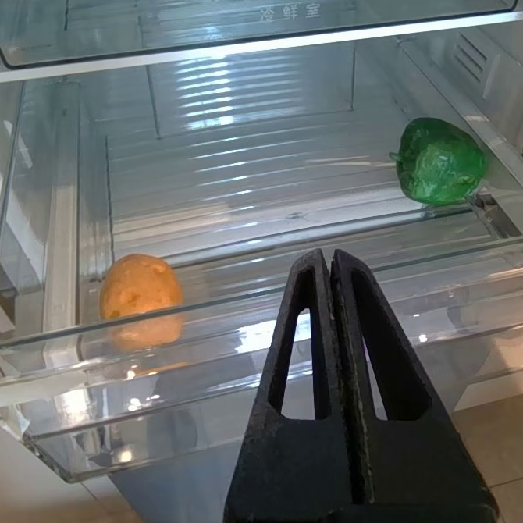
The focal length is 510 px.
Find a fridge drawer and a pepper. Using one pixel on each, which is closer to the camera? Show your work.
Fridge drawer: pixel (188, 176), depth ≈ 54.1 cm
Pepper: pixel (438, 158), depth ≈ 45.8 cm
Compare the depths: 45.8 < 54.1
Closer: pepper
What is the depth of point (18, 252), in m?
0.335
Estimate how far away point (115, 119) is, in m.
0.565
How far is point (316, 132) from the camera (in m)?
0.582
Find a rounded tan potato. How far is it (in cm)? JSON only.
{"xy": [140, 289], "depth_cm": 36.2}
